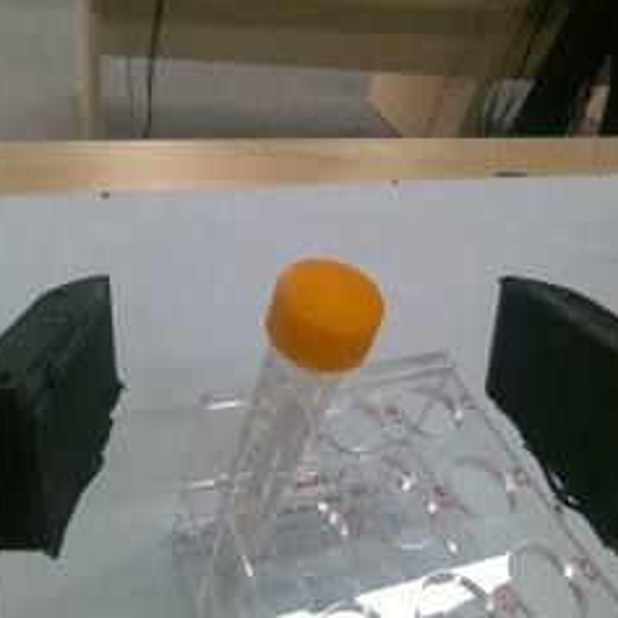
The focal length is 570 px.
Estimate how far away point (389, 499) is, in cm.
13.5
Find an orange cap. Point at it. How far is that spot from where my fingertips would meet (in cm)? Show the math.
Where the fingertips would meet: at (294, 314), depth ≈ 11.2 cm
Orange cap: at (327, 301), depth ≈ 10.4 cm
Forward = object depth − fingertip depth = 10.4 − 11.2 = -0.8 cm
Right of the fingertips ≈ 0.5 cm
Down from the fingertips ≈ -0.3 cm
Straight-line distance = √(forward² + right² + down²) = √((-0.8)² + 0.5² + (-0.3)²) = 1.0 cm
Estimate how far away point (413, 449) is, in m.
0.15
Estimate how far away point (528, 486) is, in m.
0.14
